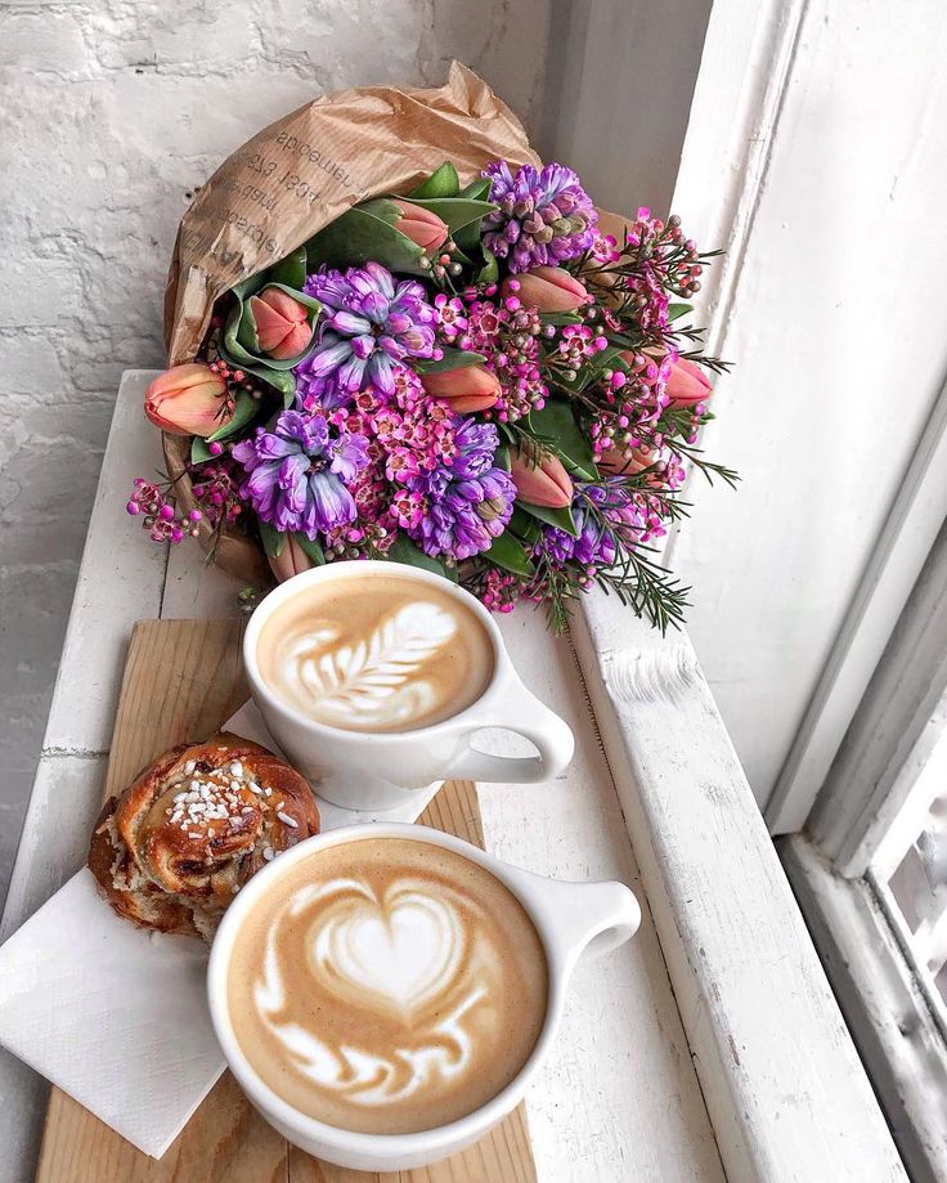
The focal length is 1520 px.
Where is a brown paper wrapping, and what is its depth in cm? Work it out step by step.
Pixel: (314, 197)
Endpoints: (164, 444), (457, 62)
Span in the image = sqrt((457 - 164)**2 + (444 - 62)**2) = 481 px
Actual span ~ 21.5 cm
Depth = focal length * actual span / span in the image = 1520 * 21.5 / 481 = 67.9 cm
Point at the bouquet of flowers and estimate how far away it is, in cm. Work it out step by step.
Pixel: (452, 397)
Endpoints: (158, 422), (719, 366)
Span in the image = sqrt((719 - 158)**2 + (422 - 366)**2) = 564 px
Actual span ~ 25.1 cm
Depth = focal length * actual span / span in the image = 1520 * 25.1 / 564 = 67.6 cm
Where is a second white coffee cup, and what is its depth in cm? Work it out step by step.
Pixel: (416, 748)
Endpoints: (248, 679), (570, 756)
Span in the image = sqrt((570 - 248)**2 + (756 - 679)**2) = 331 px
Actual span ~ 12.9 cm
Depth = focal length * actual span / span in the image = 1520 * 12.9 / 331 = 59.2 cm
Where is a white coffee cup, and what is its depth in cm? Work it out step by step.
Pixel: (562, 946)
Endpoints: (246, 1089), (628, 888)
Span in the image = sqrt((628 - 246)**2 + (1089 - 888)**2) = 432 px
Actual span ~ 14.6 cm
Depth = focal length * actual span / span in the image = 1520 * 14.6 / 432 = 51.4 cm
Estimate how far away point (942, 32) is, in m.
0.684
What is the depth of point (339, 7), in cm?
82.6
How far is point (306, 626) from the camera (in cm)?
62.8
